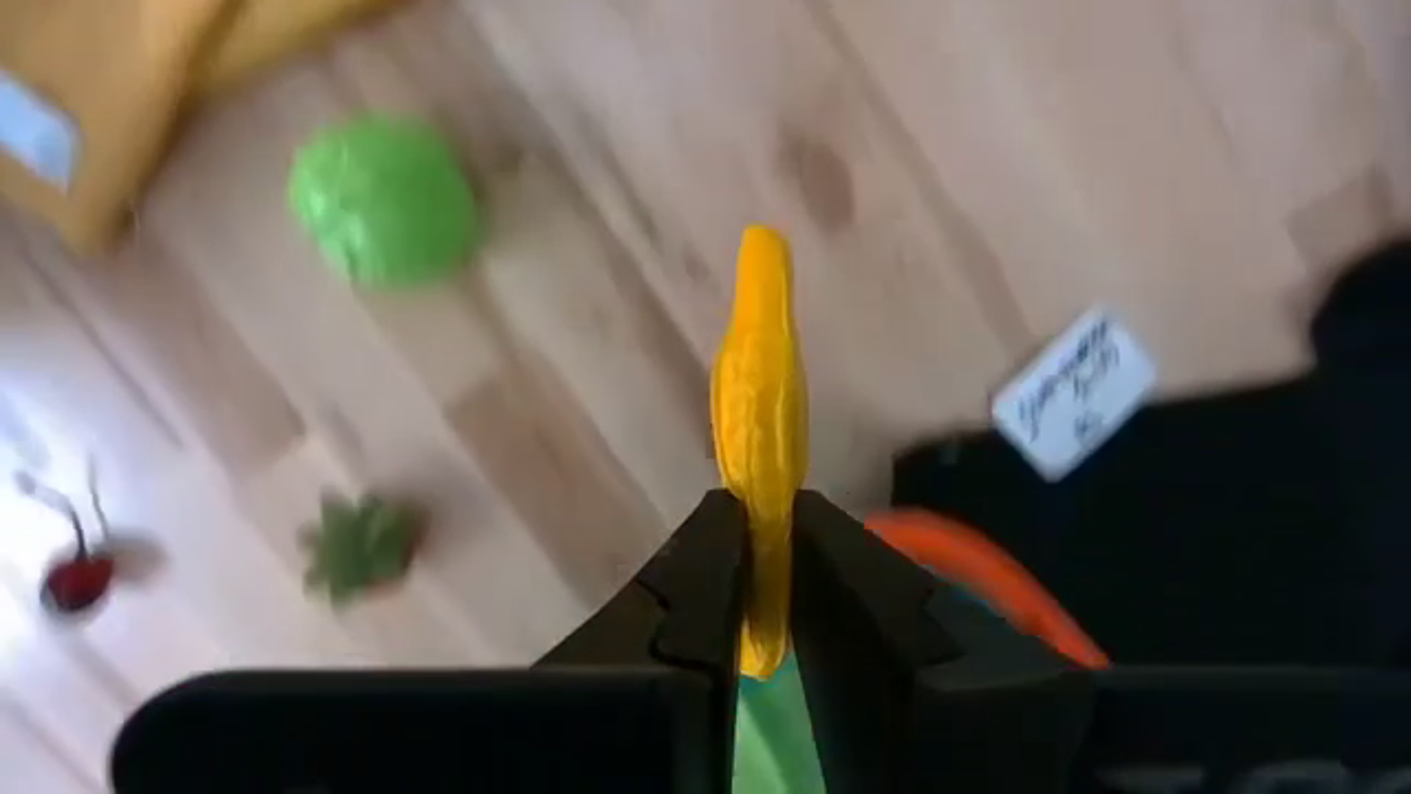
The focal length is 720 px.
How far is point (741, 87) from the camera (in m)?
0.224
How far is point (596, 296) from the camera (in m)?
0.241
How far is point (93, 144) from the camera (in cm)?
22.3
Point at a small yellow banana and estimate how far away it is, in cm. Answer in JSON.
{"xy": [757, 378], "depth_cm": 10.2}
